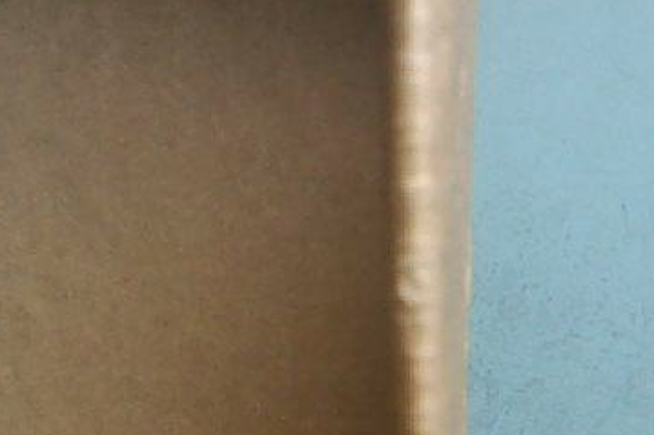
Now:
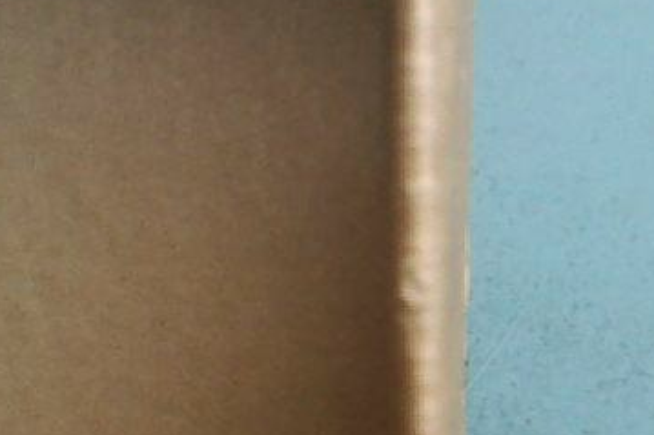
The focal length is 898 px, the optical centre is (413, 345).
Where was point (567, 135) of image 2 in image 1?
[515, 162]
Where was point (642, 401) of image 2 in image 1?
[577, 356]
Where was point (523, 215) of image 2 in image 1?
[483, 220]
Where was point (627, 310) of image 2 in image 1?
[564, 289]
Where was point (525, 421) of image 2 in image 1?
[487, 371]
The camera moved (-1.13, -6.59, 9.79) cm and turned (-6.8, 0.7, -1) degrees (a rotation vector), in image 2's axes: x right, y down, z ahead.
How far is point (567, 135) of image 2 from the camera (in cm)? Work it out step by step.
Same point in image 1: (515, 162)
Lens distortion: small
Corrected for the turn = (515, 162) rotated by (6.8, -0.7, 1) degrees = (511, 50)
Parallax in y = 50 - 135 = -85 px
Pixels from centre = 50 - 345 = -295 px
Depth = (focal length · move down - pixels from centre · move ahead) / parallax = (898 · (-6.59) - (-295) · 9.79) / (-85) = (-5917.82 - (-2888.05)) / (-85) = -3029.77 / (-85) = 35.6 cm
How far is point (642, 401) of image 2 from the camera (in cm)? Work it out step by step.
Same point in image 1: (577, 356)
Lens distortion: small
Corrected for the turn = (577, 356) rotated by (6.8, -0.7, 1) degrees = (567, 252)
Parallax in y = 252 - 401 = -149 px
Pixels from centre = 252 - 345 = -93 px
Depth = (focal length · move down - pixels from centre · move ahead) / parallax = (898 · (-6.59) - (-93) · 9.79) / (-149) = (-5917.82 - (-910.47)) / (-149) = -5007.35 / (-149) = 33.6 cm
